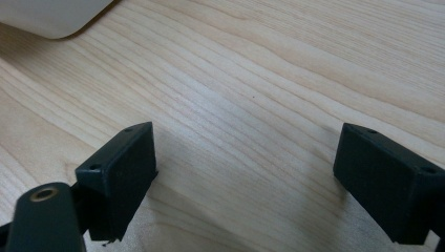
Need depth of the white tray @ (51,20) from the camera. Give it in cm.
12.6 centimetres

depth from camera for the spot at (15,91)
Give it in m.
0.122 metres

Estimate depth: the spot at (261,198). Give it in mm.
96 millimetres

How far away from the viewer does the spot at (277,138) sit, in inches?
4.3 inches

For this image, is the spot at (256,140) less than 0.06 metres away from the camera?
no

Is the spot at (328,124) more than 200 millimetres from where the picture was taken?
no

